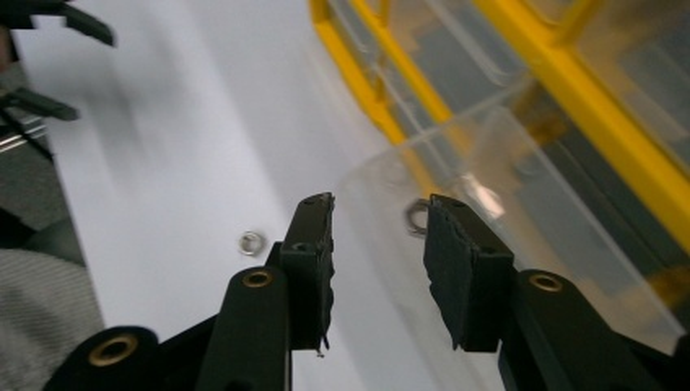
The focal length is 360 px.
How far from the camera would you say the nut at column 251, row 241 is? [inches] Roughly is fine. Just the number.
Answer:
13
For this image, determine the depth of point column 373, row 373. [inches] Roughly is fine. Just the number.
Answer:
11
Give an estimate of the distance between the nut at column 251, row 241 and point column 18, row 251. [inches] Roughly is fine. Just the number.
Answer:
11
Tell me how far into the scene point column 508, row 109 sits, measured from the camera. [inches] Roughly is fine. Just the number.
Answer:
6
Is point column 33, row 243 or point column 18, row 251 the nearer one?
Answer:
point column 18, row 251
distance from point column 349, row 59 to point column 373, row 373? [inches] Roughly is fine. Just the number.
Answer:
12
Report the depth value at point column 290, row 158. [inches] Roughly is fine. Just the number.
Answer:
14
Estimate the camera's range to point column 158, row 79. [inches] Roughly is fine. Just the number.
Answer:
16
